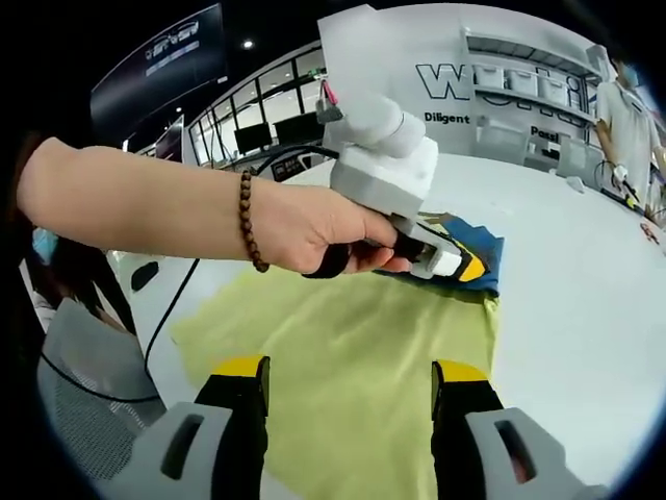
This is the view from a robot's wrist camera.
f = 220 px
I'd like the distance from the camera to the garment located at [470, 234]. Reply in plain English. 300 mm or so.
Not the pixel distance, the real one: how far is the garment located at [470, 234] from the template located at [353, 366]? Reply in plain English. Roughly 259 mm in a straight line.
depth check: the surface at [280, 108] beyond the surface at [412, 340]? (Y/N) Y
How much farther from the viewer is the template located at [353, 366] than the surface at [319, 401]? Reply in plain English. It's 24 mm deeper.
